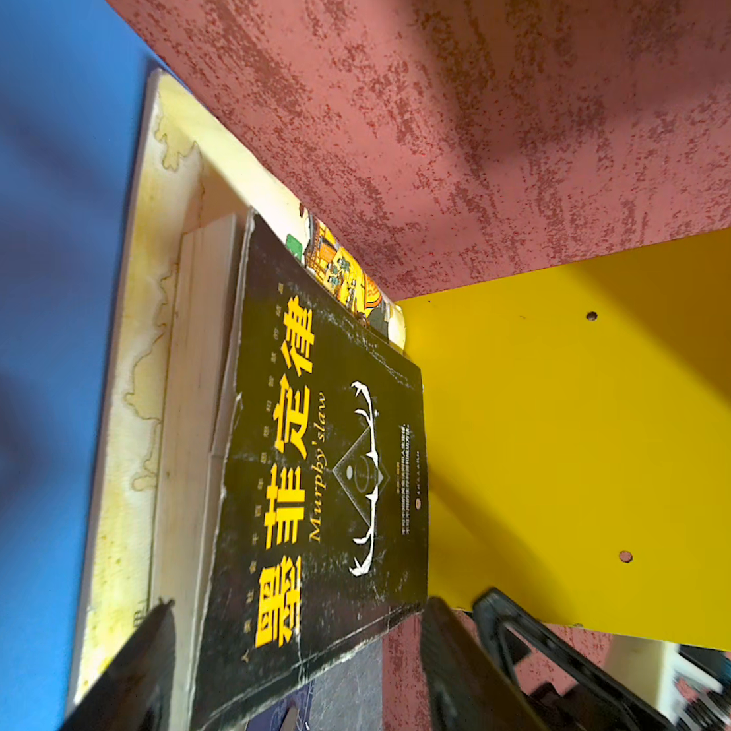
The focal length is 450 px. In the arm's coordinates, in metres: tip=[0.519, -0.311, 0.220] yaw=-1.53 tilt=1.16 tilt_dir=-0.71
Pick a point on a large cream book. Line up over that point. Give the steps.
Large cream book: at (144, 361)
Spot straight below the gripper: (124, 601)
Error right in the picture: about 0.000 m
Error up in the picture: about 0.064 m
Picture right, in the arm's axes = (cos(yaw), sin(yaw)) = (cos(-1.53), sin(-1.53)) = (0.041, -0.999)
Picture up, in the arm's axes = (-sin(yaw), cos(yaw)) = (0.999, 0.041)
Move = error right * picture right + error up * picture up = 0.000 * (0.041, -0.999) + 0.064 * (0.999, 0.041) = (0.064, 0.003) m
Target = tip + move = (0.519, -0.311) + (0.064, 0.003) = (0.583, -0.308) m
Length of the move = sqrt(0.064^2 + 0.003^2) = 0.064 m
Lined up before the move (within 0.02 m)? 0.064 >= 0.02, so no
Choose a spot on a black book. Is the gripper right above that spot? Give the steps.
Black book: at (323, 457)
Spot straight below the gripper: (124, 601)
Error right in the picture: about 0.072 m
Error up in the picture: about 0.041 m
Picture right, in the arm's axes = (cos(yaw), sin(yaw)) = (cos(-1.53), sin(-1.53)) = (0.041, -0.999)
Picture up, in the arm's axes = (-sin(yaw), cos(yaw)) = (0.999, 0.041)
Move = error right * picture right + error up * picture up = 0.072 * (0.041, -0.999) + 0.041 * (0.999, 0.041) = (0.044, -0.070) m
Target = tip + move = (0.519, -0.311) + (0.044, -0.070) = (0.563, -0.381) m
Length of the move = sqrt(0.044^2 + (-0.070)^2) = 0.083 m
Lined up (within 0.02 m)? 0.083 >= 0.02, so no
